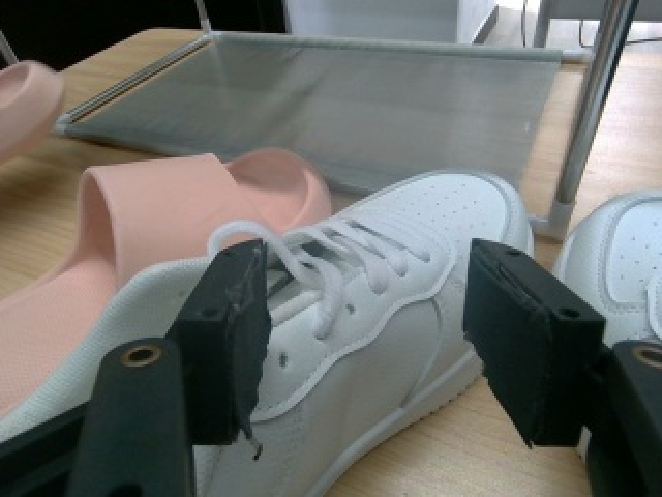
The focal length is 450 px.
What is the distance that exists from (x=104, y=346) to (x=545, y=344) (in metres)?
0.124

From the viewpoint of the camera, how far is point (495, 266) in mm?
92

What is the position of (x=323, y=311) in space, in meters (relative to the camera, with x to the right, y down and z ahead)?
(-0.002, 0.018, 0.128)

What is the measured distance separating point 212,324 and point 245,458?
0.184 ft

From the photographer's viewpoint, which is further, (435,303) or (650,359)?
(435,303)

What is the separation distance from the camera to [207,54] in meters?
0.559

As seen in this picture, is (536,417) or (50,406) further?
(50,406)

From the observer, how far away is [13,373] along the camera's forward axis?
0.678ft

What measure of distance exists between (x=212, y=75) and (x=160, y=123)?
0.354 feet

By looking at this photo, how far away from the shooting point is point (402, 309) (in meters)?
0.153

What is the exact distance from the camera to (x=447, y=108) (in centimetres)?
39.0

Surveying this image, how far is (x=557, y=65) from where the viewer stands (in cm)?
42.5

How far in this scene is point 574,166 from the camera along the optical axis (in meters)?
0.233

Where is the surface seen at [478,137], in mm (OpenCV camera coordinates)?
(116, -86, 351)

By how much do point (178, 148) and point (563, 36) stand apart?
1965mm

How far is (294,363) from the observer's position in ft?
0.384

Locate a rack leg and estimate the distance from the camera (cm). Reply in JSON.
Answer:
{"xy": [586, 114], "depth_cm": 21.4}

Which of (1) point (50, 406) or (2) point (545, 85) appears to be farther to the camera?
(2) point (545, 85)
